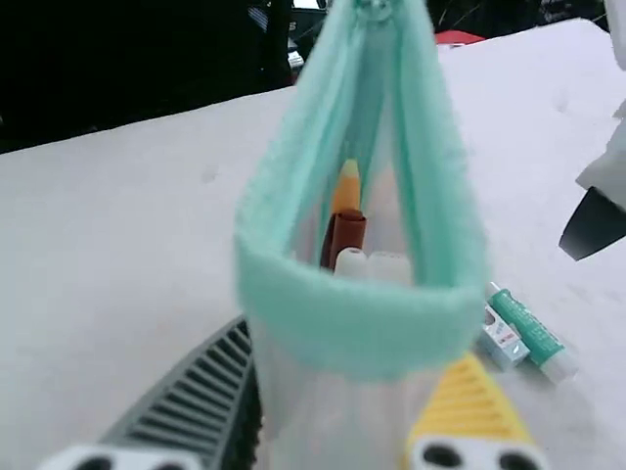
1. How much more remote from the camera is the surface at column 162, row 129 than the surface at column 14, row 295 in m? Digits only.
0.116
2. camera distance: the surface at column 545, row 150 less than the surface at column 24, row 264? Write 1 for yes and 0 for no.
0
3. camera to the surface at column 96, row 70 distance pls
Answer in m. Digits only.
0.546
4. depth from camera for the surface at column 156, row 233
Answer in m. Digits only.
0.320
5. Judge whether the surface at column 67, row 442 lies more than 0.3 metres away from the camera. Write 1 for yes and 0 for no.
0
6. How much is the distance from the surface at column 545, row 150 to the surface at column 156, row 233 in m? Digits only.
0.336
